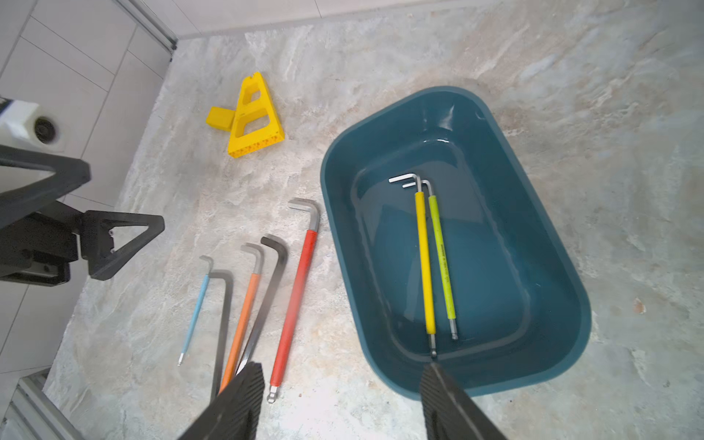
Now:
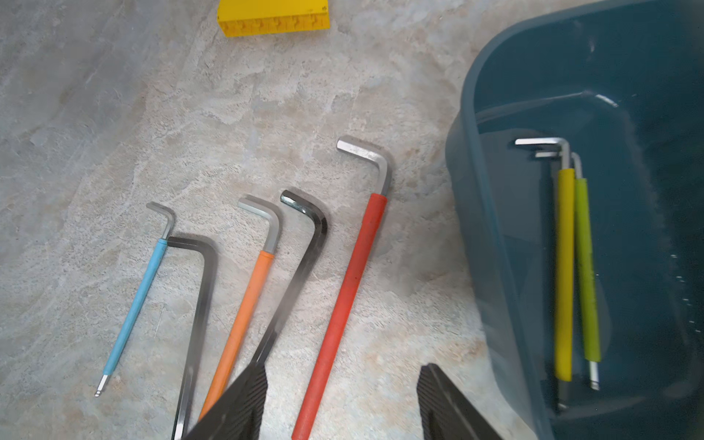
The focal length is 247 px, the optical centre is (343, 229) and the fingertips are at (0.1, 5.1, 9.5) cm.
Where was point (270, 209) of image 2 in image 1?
[256, 249]
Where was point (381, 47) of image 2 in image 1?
[312, 142]
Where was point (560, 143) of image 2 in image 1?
[413, 176]
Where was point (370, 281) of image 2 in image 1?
[312, 283]
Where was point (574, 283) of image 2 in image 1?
[431, 266]
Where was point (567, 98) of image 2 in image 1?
[417, 146]
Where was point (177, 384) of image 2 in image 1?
[214, 356]
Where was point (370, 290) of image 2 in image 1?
[312, 289]
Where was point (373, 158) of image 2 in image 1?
[307, 209]
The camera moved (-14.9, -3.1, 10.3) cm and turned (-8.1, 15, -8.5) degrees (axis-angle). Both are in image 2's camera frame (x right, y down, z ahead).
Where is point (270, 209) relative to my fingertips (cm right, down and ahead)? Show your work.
Same point in image 1: (256, 249)
Lens distortion: small
Corrected for the turn = (256, 249) rotated by (8.1, -15, 8.5) degrees = (174, 194)
Shift in x = 174 - 270 = -96 px
Pixels from centre = 174 - 343 = -169 px
Depth = (focal length * move right - pixels from centre * move ahead) / shift = (247 * (-14.9) - (-169) * 10.3) / (-96) = (-3680.3 - (-1740.7)) / (-96) = -1939.6 / (-96) = 20.2 cm
Right of the camera ≈ -5.9 cm
Down from the camera ≈ -1.5 cm
Offset = (right, down, depth) - fingertips = (-5.9, -1.5, 20.2) - (0.1, 5.1, 9.5) = (-6.0, -6.6, 10.7) cm
If I closed now, would that point be between the fingertips? no
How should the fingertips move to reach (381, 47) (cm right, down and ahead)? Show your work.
Same point in image 1: (312, 142)
Lens distortion: small
Corrected for the turn = (312, 142) rotated by (8.1, -15, 8.5) degrees = (256, 83)
Shift in x = 256 - 381 = -125 px
Pixels from centre = 256 - 343 = -87 px
Depth = (focal length * move right - pixels from centre * move ahead) / shift = (247 * (-14.9) - (-87) * 10.3) / (-125) = (-3680.3 - (-896.1)) / (-125) = -2784.2 / (-125) = 22.3 cm
Right of the camera ≈ 3.5 cm
Down from the camera ≈ -15.4 cm
Offset = (right, down, depth) - fingertips = (3.5, -15.4, 22.3) - (0.1, 5.1, 9.5) = (3.4, -20.5, 12.8) cm
If I closed now, would that point be between the fingertips? no
